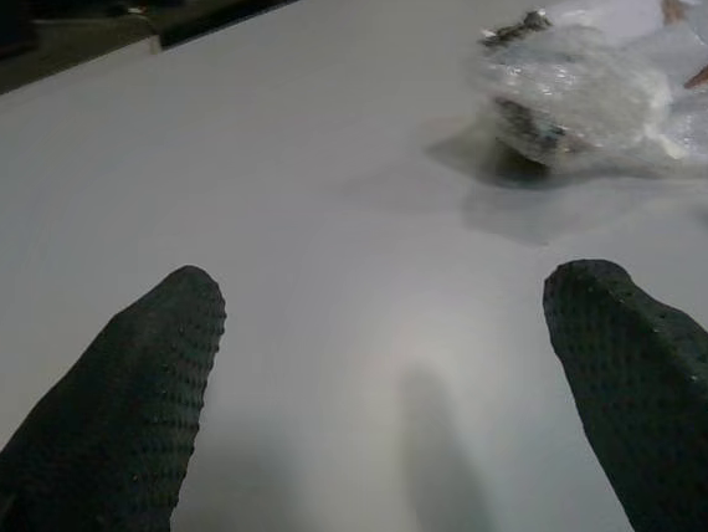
distance camera the spot at pixel (22,85)
(in centimetres) Format: JSON Answer: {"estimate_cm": 80.8}
distance camera the spot at pixel (152,515)
(in centimetres) Format: JSON Answer: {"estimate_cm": 6.7}
Farther one, the spot at pixel (524,31) or the spot at pixel (610,410)? Format: JSON Answer: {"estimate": "spot at pixel (524,31)"}
